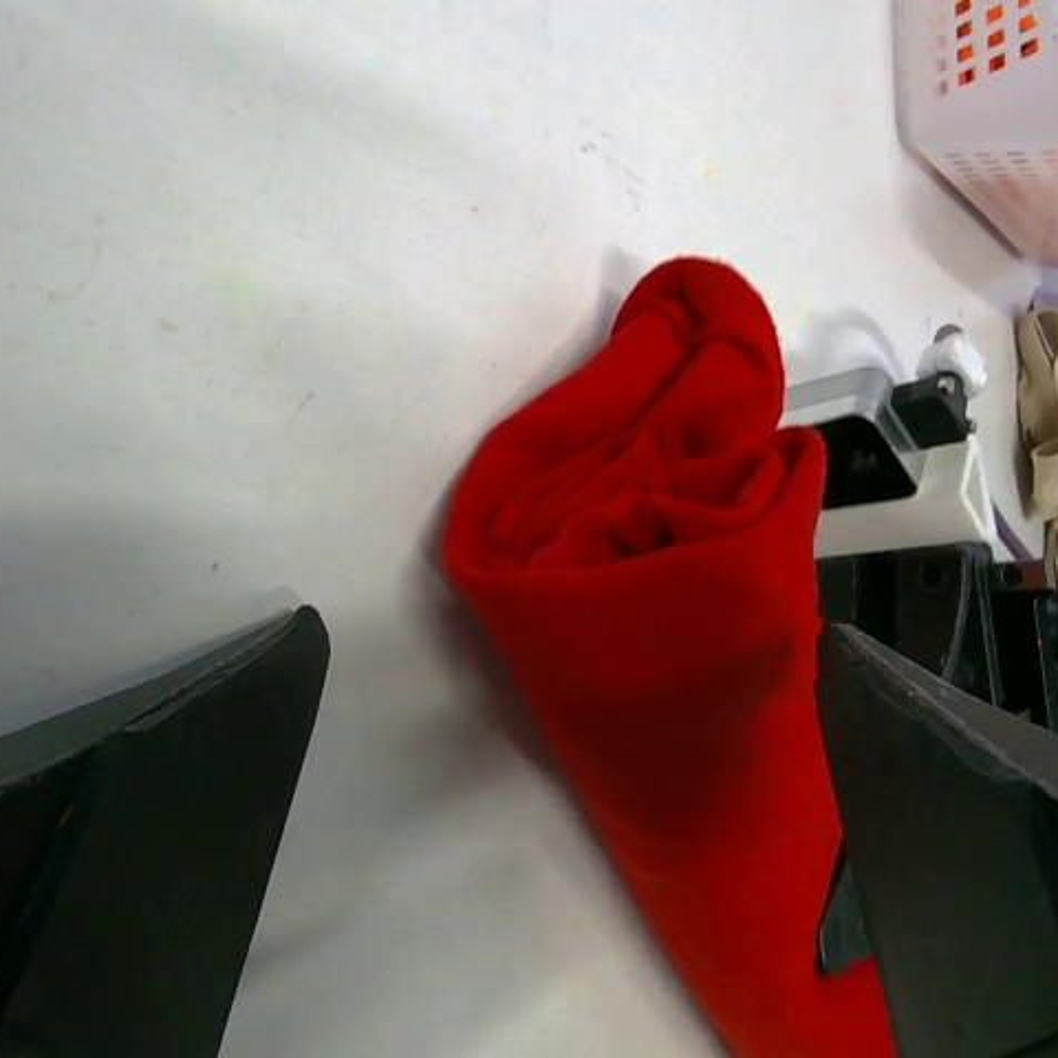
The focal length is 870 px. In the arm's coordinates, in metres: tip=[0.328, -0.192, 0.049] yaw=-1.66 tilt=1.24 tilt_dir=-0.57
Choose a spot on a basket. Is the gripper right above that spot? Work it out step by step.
Basket: at (1054, 109)
Spot straight below the gripper: (415, 635)
Offset right in the picture ~ 0.261 m
Offset up in the picture ~ 0.218 m
Picture right, in the arm's axes = (cos(yaw), sin(yaw)) = (cos(-1.66), sin(-1.66)) = (-0.089, -0.996)
Picture up, in the arm's axes = (-sin(yaw), cos(yaw)) = (0.996, -0.089)
Move = offset right * picture right + offset up * picture up = 0.261 * (-0.089, -0.996) + 0.218 * (0.996, -0.089) = (0.194, -0.279) m
Goal = tip + move = (0.328, -0.192) + (0.194, -0.279) = (0.522, -0.471) m
Distance to move = sqrt(0.194**2 + (-0.279)**2) = 0.340 m
Lined up (within 0.02 m)? 0.340 >= 0.02, so no
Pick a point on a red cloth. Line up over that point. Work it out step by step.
Red cloth: at (633, 519)
Spot straight below the gripper: (415, 635)
Offset right in the picture ~ 0.021 m
Offset up in the picture ~ 0.023 m
Picture right, in the arm's axes = (cos(yaw), sin(yaw)) = (cos(-1.66), sin(-1.66)) = (-0.089, -0.996)
Picture up, in the arm's axes = (-sin(yaw), cos(yaw)) = (0.996, -0.089)
Move = offset right * picture right + offset up * picture up = 0.021 * (-0.089, -0.996) + 0.023 * (0.996, -0.089) = (0.021, -0.023) m
Goal = tip + move = (0.328, -0.192) + (0.021, -0.023) = (0.349, -0.215) m
Distance to move = sqrt(0.021**2 + (-0.023)**2) = 0.031 m
Lined up to begin with (within 0.02 m)? 0.031 >= 0.02, so no
